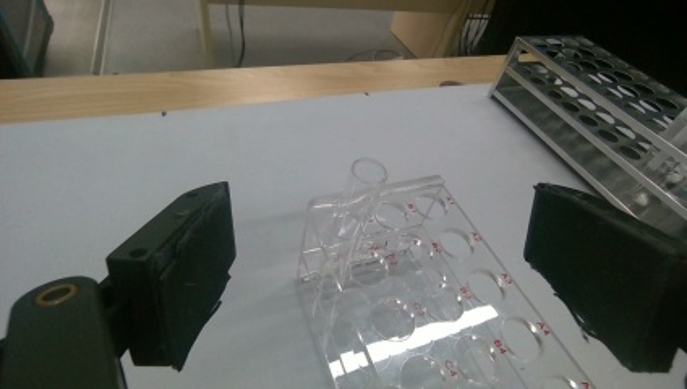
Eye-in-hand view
### How far is point (405,55) from where the picture was taken? Answer in centimetres.
The camera is 203.4 cm from point (405,55).

### How far is point (588,373) from where the picture was taken? Answer in centimetres.
The camera is 20.6 cm from point (588,373).

### How far is point (538,337) from where the picture was taken? Answer in centimetres.
The camera is 14.1 cm from point (538,337).

### How far is point (33,255) from where the picture was taken? Answer in centimetres.
The camera is 19.8 cm from point (33,255).

### How far is point (36,230) from where the picture was taken? Answer in centimetres.
The camera is 20.8 cm from point (36,230).

### How far is point (51,209) from where the picture was taken? Answer in centimetres.
The camera is 21.9 cm from point (51,209).

### What depth would a depth sensor at the camera report for point (107,183)? Answer in centimetres.
Close to 24.0 cm.

### How far is it from point (405,55) over to point (36,230)? Answer in centimetres.
The distance is about 207.8 cm.

